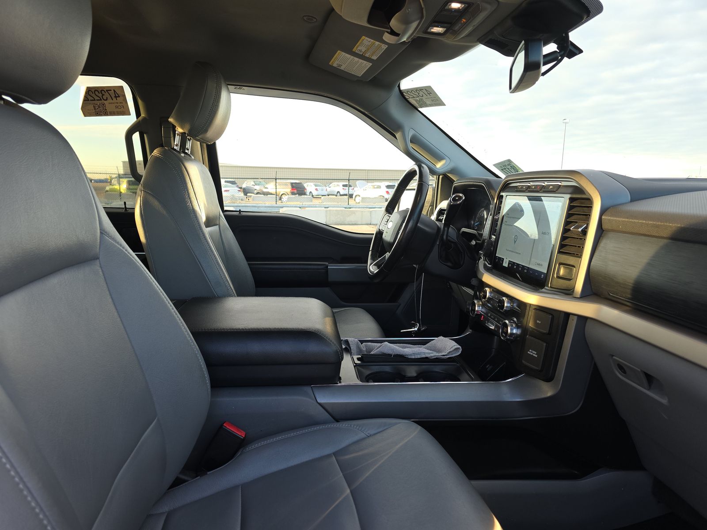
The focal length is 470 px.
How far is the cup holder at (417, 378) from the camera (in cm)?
101.5
